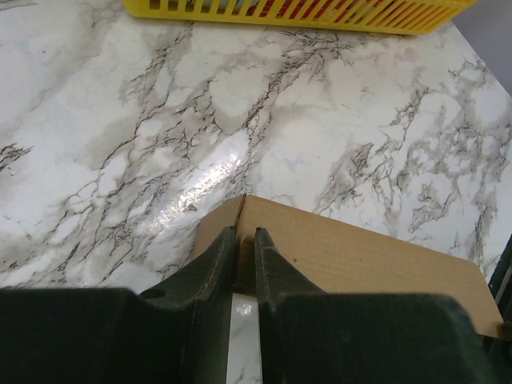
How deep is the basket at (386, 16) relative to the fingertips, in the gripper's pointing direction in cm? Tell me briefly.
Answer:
Something like 29.8 centimetres.
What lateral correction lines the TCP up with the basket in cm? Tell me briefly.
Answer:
From here, 15.2 centimetres right.
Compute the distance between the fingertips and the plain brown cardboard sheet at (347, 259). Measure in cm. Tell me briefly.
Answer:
5.8 centimetres, roughly.
